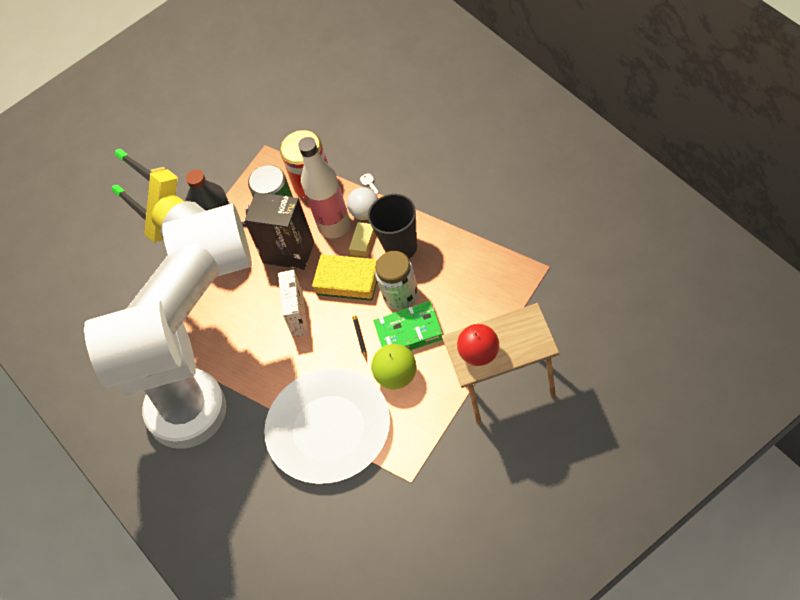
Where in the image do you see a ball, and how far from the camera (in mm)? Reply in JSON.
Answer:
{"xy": [361, 202], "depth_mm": 2382}

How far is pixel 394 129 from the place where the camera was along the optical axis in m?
2.53

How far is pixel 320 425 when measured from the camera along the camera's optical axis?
2.22 meters

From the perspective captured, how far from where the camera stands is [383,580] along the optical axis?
6.804 feet

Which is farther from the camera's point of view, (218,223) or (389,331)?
(389,331)

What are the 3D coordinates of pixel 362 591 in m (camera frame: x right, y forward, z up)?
(-0.056, 2.070, -0.438)

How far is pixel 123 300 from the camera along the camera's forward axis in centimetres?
241.7

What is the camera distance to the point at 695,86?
7.015ft

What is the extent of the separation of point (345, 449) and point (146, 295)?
1.363ft

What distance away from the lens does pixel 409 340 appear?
226.1 cm

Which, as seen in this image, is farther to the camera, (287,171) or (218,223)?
(287,171)

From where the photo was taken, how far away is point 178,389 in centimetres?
214.8

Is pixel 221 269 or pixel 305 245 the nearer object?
pixel 221 269

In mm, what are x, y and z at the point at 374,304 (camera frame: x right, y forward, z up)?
(-43, 2332, -8)

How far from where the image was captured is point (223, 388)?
7.521 feet

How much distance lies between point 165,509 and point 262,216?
505 mm

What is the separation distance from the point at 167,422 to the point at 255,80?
747mm

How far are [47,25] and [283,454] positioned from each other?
77.41 inches
